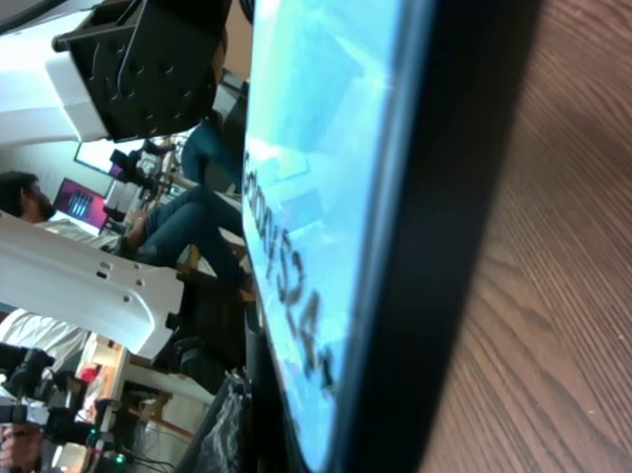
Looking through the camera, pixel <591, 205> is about thirty centimetres away.
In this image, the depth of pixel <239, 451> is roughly six centimetres.
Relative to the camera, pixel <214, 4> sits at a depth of twenty-one centimetres.
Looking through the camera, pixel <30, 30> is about twenty-three centimetres away.
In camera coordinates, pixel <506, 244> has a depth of thirty-four centimetres.
